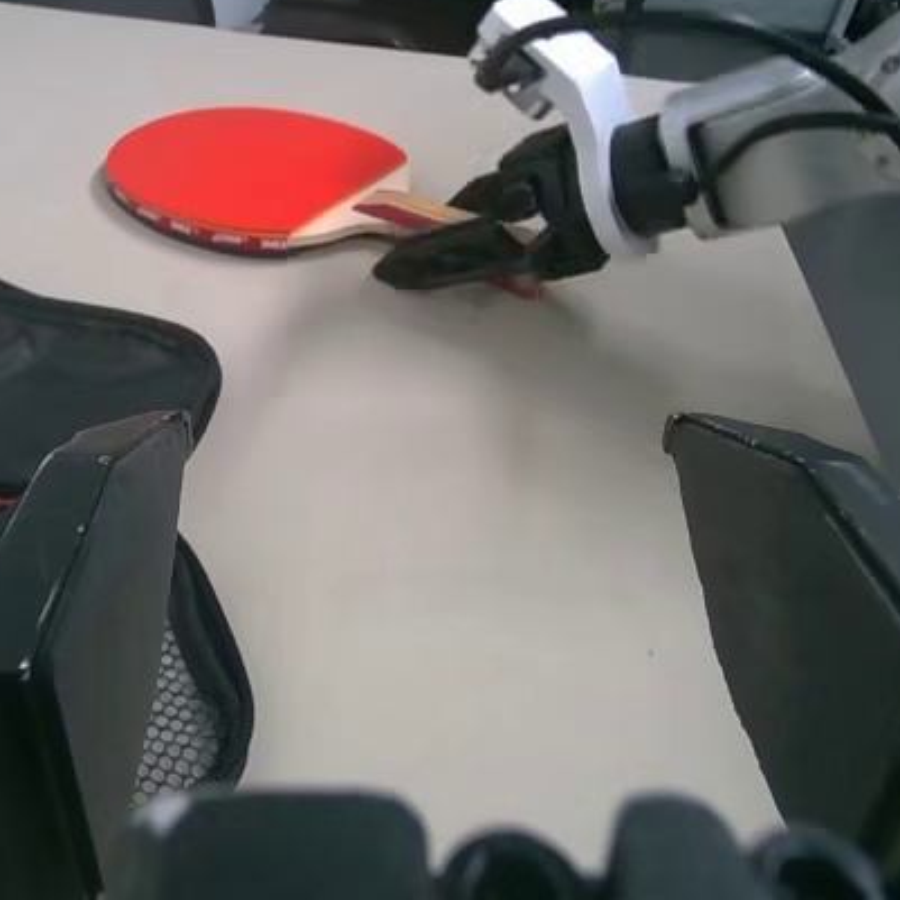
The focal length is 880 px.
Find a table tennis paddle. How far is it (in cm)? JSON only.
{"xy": [236, 180], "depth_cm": 50.3}
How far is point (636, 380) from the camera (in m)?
0.380
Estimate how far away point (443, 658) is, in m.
0.265
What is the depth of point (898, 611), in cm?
6.2
